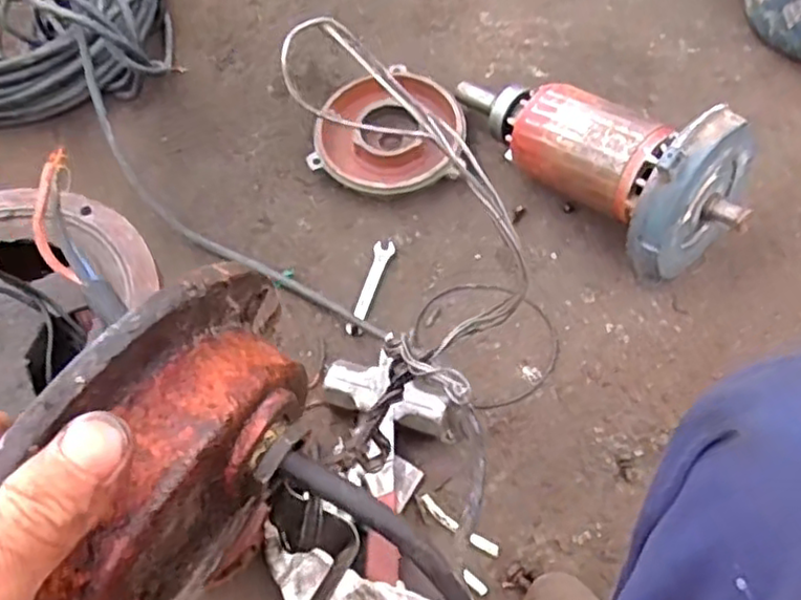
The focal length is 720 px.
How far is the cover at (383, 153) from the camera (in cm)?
89.1
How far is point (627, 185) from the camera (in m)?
0.722
